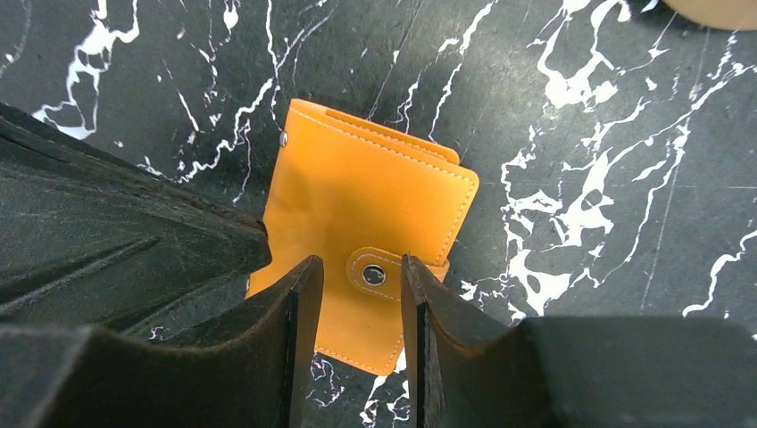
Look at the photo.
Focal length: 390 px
How distant is the orange leather @ [371, 193] from the gripper fingertips, in cm?
2.7
